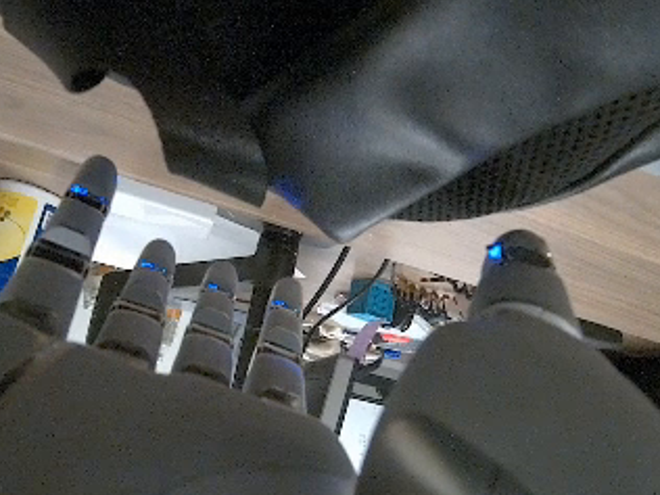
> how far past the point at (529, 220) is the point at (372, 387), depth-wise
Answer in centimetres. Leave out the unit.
177.2
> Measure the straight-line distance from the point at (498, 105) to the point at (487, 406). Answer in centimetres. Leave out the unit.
8.3
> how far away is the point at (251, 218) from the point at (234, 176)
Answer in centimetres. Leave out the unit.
36.9
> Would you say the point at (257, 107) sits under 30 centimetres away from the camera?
yes
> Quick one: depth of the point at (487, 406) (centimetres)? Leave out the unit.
6.3
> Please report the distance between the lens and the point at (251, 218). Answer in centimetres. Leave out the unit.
49.5
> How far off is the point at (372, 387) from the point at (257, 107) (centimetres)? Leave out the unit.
210.6
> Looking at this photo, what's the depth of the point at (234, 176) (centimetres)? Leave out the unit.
13.1
